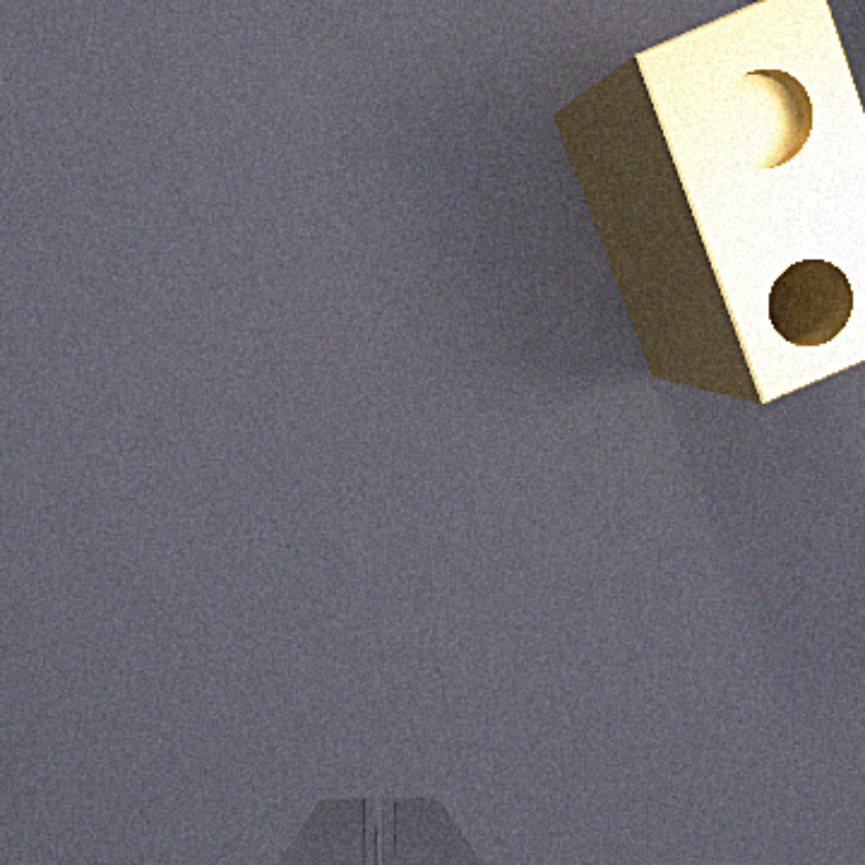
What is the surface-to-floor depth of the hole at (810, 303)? 0.9 inches
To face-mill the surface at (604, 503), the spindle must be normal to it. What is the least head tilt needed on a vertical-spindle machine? 0°
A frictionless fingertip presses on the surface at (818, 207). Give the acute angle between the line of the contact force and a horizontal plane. 90°
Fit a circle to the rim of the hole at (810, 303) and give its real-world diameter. 0.6 inches
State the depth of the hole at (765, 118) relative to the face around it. 0.2 inches
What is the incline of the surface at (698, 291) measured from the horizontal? 90°
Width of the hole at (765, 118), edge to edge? 0.6 inches
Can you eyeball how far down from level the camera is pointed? 79°
